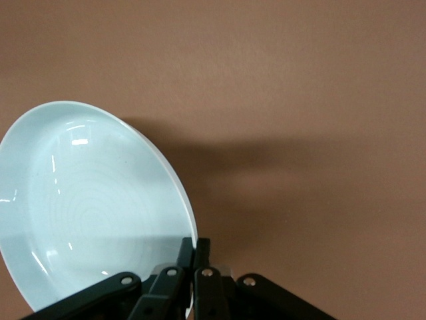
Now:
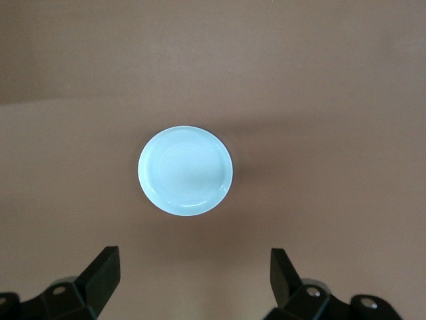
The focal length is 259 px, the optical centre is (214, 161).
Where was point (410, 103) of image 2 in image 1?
out of view
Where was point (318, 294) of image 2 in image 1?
on the gripper
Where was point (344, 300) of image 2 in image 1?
on the gripper
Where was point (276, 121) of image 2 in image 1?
[335, 124]
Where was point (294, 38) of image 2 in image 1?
out of view
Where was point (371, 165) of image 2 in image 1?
out of view
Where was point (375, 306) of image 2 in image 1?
on the gripper
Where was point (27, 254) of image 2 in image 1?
out of view
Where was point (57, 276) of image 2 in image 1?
out of view
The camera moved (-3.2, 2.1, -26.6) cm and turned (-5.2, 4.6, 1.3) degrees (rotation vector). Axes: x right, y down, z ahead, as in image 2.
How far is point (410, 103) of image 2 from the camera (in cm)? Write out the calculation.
Same point in image 1: out of view, so can't triangulate
Depth by eye ≈ 49.3 cm
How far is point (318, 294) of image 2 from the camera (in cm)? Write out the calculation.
Same point in image 1: it moves with the camera, so can't triangulate
Depth by eye ≈ 10.1 cm
